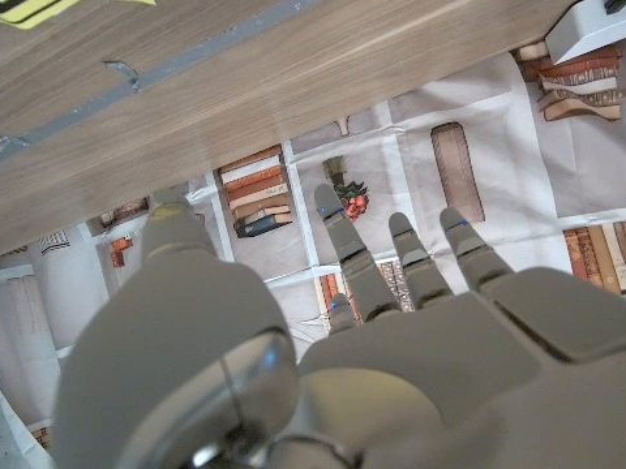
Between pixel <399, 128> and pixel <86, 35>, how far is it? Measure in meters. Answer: 0.409m
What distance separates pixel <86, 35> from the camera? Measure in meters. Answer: 0.240m
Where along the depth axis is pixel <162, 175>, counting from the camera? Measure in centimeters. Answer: 54.0cm
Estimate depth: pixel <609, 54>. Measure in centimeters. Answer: 40.9cm
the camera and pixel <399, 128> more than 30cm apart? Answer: Yes
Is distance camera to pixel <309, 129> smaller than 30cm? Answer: No
